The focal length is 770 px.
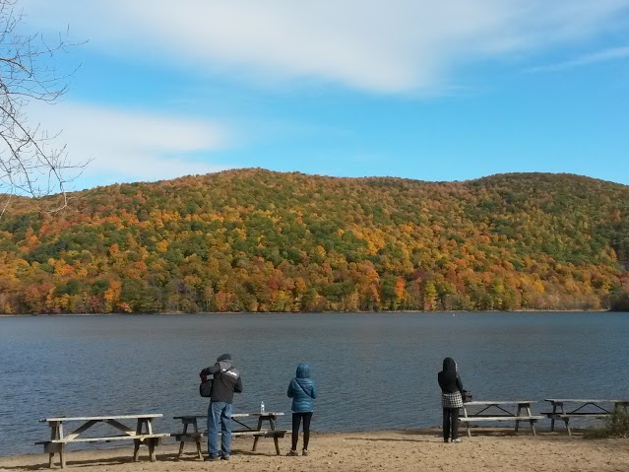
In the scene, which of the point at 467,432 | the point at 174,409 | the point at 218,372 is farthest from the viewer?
the point at 174,409

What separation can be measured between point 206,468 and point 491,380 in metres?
22.5

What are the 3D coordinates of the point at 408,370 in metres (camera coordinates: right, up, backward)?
(4.54, -6.48, -36.72)

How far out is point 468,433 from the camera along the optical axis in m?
16.4

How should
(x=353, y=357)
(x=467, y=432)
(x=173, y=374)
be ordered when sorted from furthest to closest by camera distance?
(x=353, y=357) → (x=173, y=374) → (x=467, y=432)

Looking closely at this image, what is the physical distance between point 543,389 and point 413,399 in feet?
20.4

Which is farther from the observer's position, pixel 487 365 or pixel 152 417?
pixel 487 365

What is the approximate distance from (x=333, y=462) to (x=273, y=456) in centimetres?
139

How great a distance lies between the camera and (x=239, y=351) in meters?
51.9

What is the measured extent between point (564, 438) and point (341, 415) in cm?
840

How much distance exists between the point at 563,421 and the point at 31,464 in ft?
40.9

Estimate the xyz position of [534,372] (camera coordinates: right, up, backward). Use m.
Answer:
(10.44, -6.52, -35.98)

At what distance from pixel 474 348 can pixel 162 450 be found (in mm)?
40452

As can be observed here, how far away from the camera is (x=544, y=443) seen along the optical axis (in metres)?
15.1

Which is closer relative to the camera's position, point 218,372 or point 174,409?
point 218,372

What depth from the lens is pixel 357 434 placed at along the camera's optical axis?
18.1 m

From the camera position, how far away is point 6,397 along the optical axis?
29342 millimetres

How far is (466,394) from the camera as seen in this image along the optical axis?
14862 millimetres

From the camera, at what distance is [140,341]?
65.2 m

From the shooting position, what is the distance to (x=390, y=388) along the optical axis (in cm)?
2948

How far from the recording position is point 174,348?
183 ft

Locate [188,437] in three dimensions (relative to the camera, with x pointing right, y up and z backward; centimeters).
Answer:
(-216, -346, -1348)
